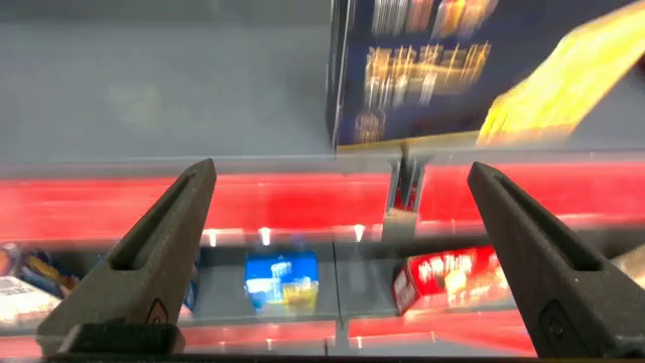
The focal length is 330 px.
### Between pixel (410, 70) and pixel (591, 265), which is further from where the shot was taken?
pixel (410, 70)

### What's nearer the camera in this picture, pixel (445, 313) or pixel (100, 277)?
pixel (100, 277)

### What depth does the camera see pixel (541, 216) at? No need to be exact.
about 9 cm

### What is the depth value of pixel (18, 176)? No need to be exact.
about 18 cm

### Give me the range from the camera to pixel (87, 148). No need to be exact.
about 19 cm

